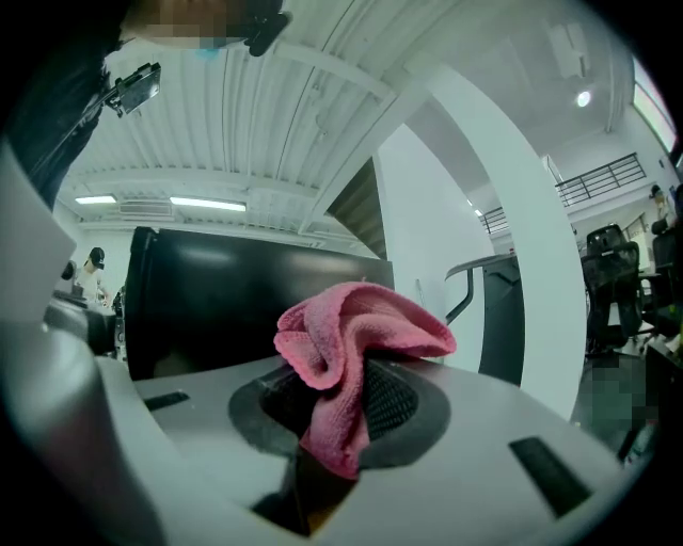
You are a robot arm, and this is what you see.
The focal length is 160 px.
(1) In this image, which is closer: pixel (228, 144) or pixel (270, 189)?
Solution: pixel (228, 144)
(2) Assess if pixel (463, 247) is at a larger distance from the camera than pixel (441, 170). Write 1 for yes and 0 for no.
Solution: 0
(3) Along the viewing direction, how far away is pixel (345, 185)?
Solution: roughly 2.06 m
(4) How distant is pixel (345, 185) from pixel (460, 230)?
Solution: roughly 1.84 m
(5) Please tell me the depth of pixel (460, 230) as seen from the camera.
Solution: roughly 2.06 m
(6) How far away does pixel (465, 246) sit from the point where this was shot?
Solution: roughly 2.04 m
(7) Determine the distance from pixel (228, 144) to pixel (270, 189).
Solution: roughly 0.84 m
